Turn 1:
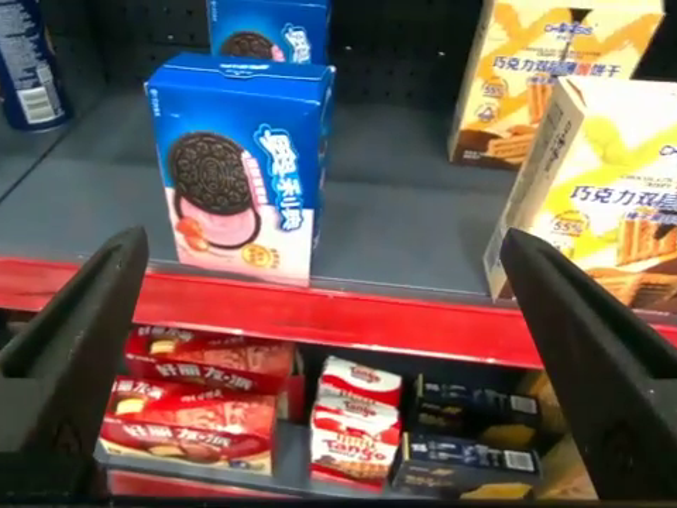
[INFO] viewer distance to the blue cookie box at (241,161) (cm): 26.6
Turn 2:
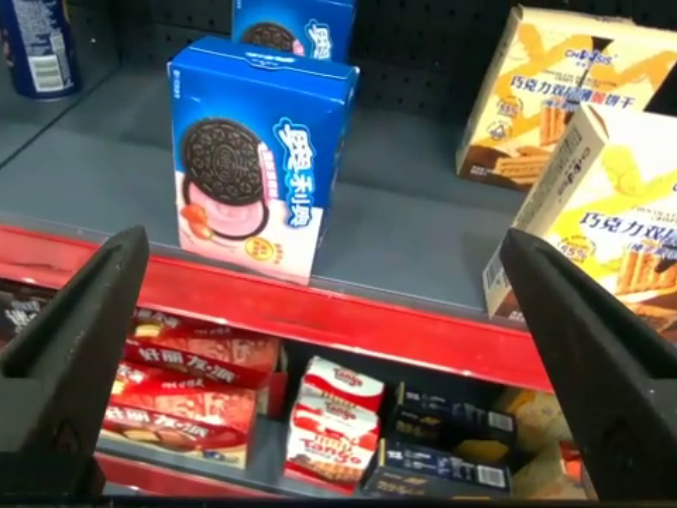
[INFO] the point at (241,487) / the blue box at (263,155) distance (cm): 54.1
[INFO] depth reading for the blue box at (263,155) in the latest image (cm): 26.5
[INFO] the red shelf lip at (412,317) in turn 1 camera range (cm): 33.9
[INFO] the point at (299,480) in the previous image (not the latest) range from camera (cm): 65.6
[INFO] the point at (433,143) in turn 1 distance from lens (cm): 49.4
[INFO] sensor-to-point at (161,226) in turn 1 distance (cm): 35.8
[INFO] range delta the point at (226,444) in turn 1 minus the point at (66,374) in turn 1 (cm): 53.5
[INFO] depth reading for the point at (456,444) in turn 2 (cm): 68.6
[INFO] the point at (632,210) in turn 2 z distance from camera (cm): 26.4
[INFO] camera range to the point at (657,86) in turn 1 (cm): 25.6
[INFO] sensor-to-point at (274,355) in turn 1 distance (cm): 65.2
